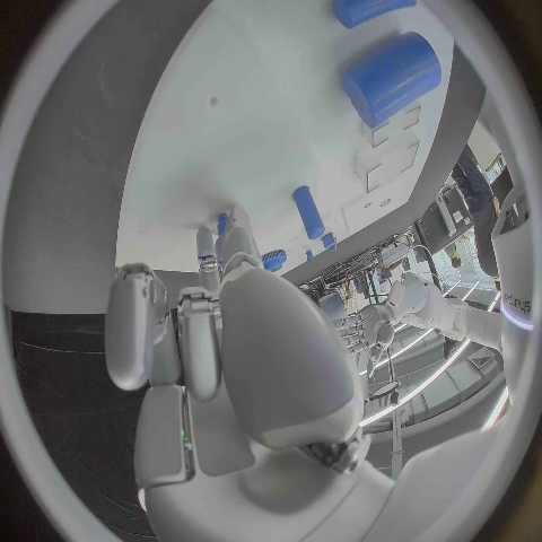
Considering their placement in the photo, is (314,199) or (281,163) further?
(314,199)

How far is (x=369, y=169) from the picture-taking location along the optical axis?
0.379 ft

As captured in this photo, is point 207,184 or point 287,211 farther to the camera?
point 287,211

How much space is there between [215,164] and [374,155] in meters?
0.143

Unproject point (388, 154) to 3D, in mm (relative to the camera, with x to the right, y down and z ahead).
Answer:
(122, -93, 105)

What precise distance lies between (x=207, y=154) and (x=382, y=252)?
0.838m

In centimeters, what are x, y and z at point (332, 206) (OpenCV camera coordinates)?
(9.2, -7.2, 19.2)

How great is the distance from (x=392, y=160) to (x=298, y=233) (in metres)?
0.158

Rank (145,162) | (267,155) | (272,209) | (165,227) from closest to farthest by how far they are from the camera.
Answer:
1. (145,162)
2. (267,155)
3. (165,227)
4. (272,209)

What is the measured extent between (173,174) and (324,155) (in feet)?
0.410

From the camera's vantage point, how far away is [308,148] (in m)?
0.107

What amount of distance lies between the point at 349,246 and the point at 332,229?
0.823 feet

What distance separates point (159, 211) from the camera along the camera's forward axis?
11.0 centimetres

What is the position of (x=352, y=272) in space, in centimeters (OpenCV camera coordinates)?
(47.5, 0.9, 75.9)

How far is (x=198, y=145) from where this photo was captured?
0.079 meters

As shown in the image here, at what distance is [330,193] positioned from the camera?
0.168m

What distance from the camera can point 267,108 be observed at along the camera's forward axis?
7.3 centimetres

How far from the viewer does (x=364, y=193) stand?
180 millimetres

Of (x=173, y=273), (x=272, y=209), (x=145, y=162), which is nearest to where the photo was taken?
(x=145, y=162)

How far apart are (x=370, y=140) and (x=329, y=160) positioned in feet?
0.139

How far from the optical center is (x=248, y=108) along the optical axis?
70mm

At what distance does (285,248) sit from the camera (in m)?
0.281

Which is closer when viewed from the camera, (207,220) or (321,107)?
(321,107)
